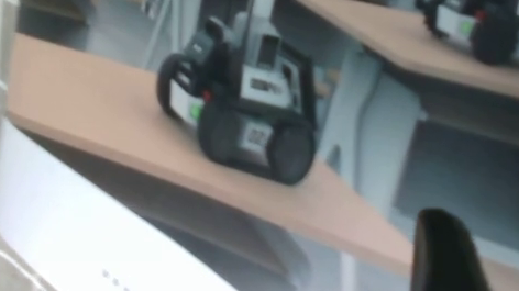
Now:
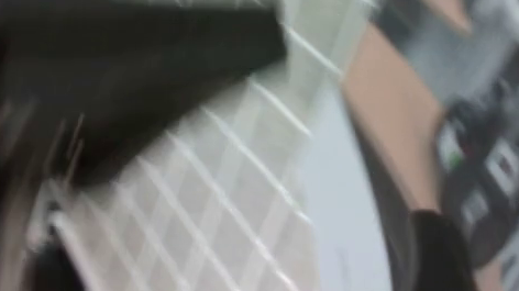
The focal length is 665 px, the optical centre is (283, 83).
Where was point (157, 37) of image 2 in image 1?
out of view
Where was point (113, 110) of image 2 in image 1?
out of view
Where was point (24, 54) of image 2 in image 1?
out of view
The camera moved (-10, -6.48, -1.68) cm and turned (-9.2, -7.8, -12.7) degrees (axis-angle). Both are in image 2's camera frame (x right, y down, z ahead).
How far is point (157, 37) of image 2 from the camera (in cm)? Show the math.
Same point in image 1: out of view, so can't triangulate
Depth ≈ 18.0 cm
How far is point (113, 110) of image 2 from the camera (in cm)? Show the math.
Same point in image 1: out of view, so can't triangulate
Depth ≈ 18.3 cm
